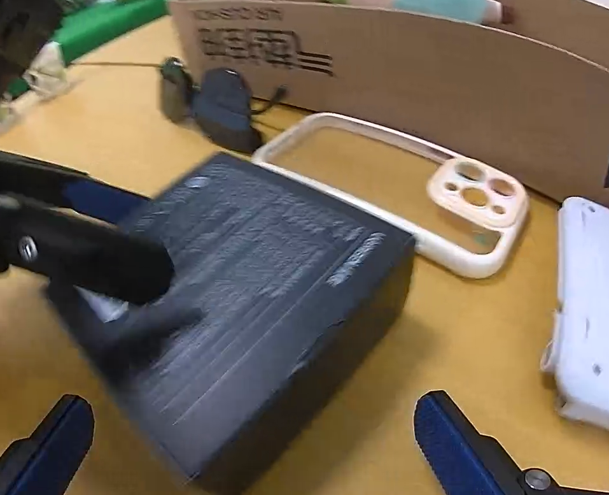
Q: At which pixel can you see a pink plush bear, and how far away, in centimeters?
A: Pink plush bear not found
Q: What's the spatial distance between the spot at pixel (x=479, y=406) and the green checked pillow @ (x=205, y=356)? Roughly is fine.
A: Not found
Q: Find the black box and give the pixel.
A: (x=252, y=311)
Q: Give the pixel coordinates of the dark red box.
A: Not in view
